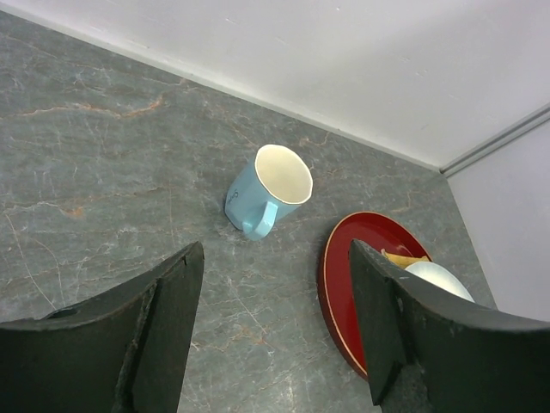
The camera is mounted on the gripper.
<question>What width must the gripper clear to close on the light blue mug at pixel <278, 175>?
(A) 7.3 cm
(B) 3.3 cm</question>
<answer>A</answer>
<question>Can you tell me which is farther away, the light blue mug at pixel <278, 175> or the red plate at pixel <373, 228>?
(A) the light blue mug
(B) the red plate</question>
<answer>B</answer>
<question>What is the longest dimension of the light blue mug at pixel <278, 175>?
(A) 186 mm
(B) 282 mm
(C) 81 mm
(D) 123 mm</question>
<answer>D</answer>
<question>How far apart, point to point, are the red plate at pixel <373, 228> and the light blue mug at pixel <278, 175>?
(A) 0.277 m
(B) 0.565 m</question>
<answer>A</answer>
